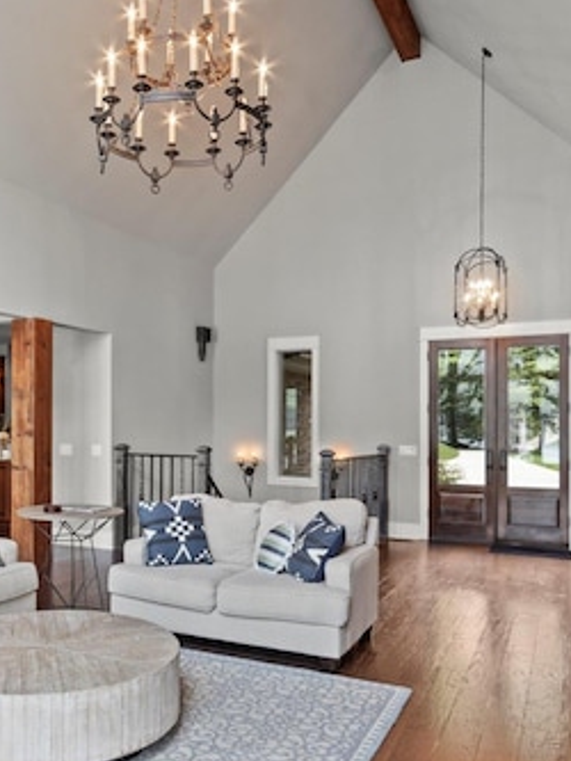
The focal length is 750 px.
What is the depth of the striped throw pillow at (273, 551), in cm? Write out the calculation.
Endpoints: (283, 523), (268, 572)
Physical size ≈ 32.6 cm
Size in the image = √((283 − 268)² + (572 − 523)²) = 51 px
Depth = focal length × physical size ÷ size in the image = 750 × 32.6 ÷ 51 = 479.4 cm
